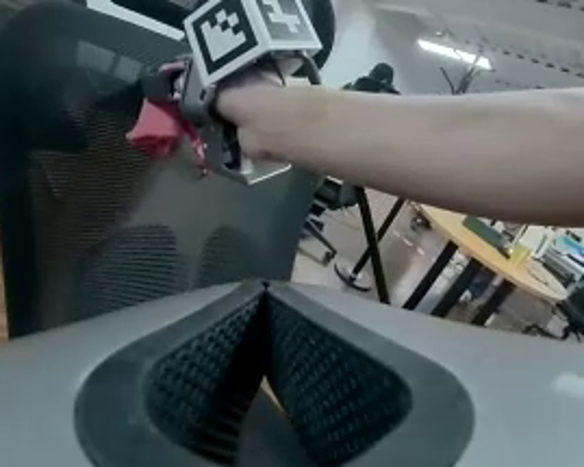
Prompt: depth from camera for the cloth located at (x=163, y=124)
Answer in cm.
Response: It's 31.4 centimeters away.

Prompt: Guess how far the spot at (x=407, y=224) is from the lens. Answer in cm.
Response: That's 366.9 centimeters.

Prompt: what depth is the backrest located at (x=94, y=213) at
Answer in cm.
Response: The depth is 31.9 centimeters.

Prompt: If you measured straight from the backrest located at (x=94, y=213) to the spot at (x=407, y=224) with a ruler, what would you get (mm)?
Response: Just about 3667 millimeters.

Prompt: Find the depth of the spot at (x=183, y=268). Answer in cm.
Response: It's roughly 42.2 centimeters from the lens.

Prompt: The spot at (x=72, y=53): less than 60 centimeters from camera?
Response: yep

